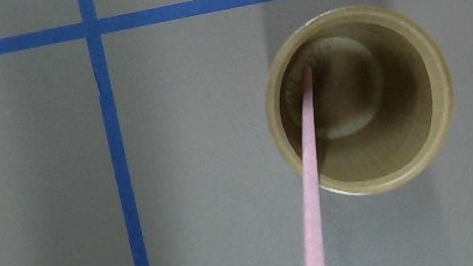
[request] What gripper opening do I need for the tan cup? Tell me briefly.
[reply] Something like 3.1 inches.
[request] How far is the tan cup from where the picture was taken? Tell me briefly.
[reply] Roughly 13.6 inches.
